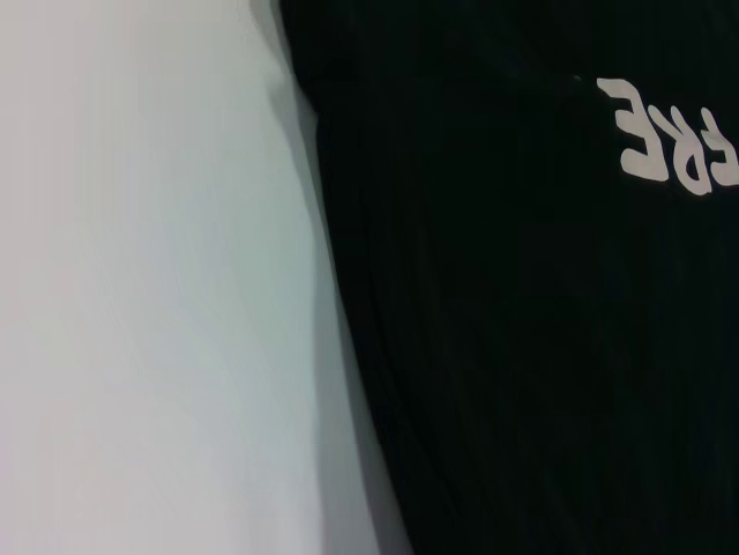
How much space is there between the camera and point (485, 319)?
0.235 m

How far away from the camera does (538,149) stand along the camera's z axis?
28.6 cm

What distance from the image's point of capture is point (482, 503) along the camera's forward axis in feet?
0.675

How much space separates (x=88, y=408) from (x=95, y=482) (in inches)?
0.64

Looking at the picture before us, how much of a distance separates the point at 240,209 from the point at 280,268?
0.066ft

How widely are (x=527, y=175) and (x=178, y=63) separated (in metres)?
0.139

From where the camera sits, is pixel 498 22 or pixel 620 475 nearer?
pixel 620 475

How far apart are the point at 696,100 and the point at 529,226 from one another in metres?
0.186

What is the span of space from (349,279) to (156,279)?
0.192 ft

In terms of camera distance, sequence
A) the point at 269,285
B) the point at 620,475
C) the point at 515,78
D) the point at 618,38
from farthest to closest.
1. the point at 618,38
2. the point at 515,78
3. the point at 620,475
4. the point at 269,285

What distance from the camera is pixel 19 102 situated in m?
0.174

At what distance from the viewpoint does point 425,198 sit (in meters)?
0.236

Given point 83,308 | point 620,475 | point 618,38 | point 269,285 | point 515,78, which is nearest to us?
point 83,308

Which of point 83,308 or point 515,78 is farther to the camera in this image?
point 515,78

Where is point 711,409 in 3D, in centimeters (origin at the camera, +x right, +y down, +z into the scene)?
(14.5, 5.3, 29.4)

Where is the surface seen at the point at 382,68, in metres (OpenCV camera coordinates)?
(0.007, -0.073, 0.240)

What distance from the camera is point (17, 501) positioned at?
146mm

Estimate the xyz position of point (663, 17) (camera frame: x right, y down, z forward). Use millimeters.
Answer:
(167, -146, 394)

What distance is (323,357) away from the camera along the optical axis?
0.199 metres

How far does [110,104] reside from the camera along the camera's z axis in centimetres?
18.8

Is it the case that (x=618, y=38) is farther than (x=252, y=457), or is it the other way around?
(x=618, y=38)

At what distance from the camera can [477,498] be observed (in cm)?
20.5

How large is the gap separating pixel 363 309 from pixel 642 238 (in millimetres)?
157
